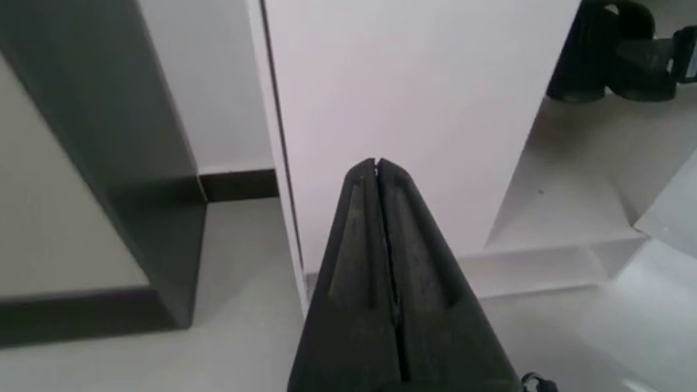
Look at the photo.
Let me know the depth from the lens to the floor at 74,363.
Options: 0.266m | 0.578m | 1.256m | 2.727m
0.578m
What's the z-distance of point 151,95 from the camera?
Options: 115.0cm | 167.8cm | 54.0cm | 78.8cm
54.0cm
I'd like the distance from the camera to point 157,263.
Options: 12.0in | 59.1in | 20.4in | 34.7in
20.4in
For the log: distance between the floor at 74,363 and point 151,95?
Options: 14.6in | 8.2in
14.6in
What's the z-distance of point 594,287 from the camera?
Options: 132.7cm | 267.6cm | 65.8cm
65.8cm
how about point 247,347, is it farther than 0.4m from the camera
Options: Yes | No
Yes
